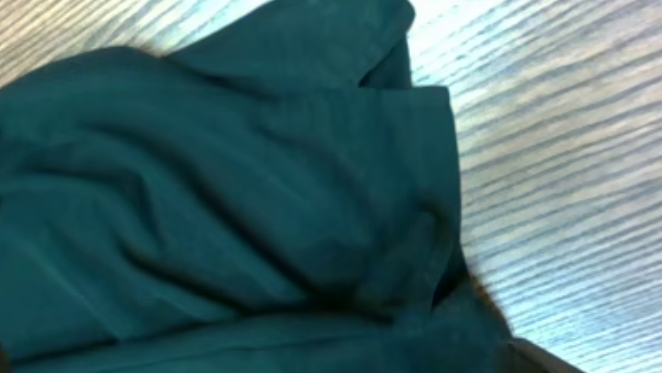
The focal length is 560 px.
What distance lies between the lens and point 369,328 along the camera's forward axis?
278mm

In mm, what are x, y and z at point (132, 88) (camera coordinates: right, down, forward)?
(-105, -51, 282)

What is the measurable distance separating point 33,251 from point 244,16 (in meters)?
0.18

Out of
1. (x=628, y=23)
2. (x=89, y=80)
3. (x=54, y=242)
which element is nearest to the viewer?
(x=628, y=23)

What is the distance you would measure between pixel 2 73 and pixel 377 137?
0.716 feet

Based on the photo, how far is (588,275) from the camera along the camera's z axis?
0.28 metres

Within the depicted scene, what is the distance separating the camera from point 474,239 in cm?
28.0

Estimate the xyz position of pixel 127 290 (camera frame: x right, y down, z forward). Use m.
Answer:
(-0.115, 0.059, 0.305)

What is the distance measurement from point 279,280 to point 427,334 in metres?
0.08

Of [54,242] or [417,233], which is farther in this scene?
[54,242]

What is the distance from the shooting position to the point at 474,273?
0.28 meters

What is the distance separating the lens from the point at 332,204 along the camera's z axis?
0.28 metres

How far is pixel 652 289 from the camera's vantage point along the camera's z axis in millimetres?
274

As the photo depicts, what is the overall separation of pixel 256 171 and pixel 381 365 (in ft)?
0.37

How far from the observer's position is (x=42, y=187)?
0.30 m

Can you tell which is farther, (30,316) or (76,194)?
(30,316)

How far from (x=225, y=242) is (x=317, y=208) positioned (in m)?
0.05

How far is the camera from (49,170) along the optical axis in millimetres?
298

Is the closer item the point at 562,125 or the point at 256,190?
the point at 562,125

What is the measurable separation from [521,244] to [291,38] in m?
0.14

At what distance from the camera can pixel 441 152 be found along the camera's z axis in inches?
10.72

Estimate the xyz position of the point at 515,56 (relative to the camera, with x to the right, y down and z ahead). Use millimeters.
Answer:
(81, -58, 262)

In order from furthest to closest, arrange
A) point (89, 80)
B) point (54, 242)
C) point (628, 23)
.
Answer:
point (54, 242) > point (89, 80) > point (628, 23)
